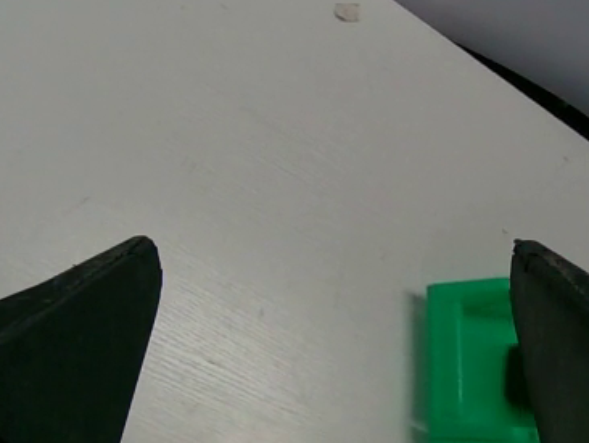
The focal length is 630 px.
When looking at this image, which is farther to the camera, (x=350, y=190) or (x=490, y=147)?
(x=490, y=147)

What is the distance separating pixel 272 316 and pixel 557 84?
44.2 cm

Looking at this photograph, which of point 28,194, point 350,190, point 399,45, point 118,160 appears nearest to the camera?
point 28,194

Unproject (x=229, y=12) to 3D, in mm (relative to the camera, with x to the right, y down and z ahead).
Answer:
(-58, -187, 562)

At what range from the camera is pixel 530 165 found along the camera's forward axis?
0.64 meters

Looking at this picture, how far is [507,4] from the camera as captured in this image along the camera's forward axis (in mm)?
623

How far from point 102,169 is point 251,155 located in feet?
0.39

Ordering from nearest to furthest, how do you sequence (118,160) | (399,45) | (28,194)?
(28,194), (118,160), (399,45)

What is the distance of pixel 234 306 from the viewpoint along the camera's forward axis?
48.9 cm

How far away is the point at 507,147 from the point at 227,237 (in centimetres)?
31.7

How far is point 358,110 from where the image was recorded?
58.2 centimetres

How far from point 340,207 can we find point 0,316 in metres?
0.46

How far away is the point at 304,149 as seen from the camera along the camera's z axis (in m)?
0.55

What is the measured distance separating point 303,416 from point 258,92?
10.56 inches

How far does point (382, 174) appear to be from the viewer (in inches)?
22.49

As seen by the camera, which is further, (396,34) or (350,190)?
(396,34)

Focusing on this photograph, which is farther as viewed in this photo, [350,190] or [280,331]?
[350,190]

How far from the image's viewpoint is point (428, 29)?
645mm

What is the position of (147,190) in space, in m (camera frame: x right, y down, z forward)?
(-0.111, -0.024, 0.490)

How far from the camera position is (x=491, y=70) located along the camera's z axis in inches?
27.62

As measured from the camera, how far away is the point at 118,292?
0.13 m

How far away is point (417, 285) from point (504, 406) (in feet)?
0.43

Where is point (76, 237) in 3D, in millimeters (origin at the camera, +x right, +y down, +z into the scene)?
(-153, 11, 463)
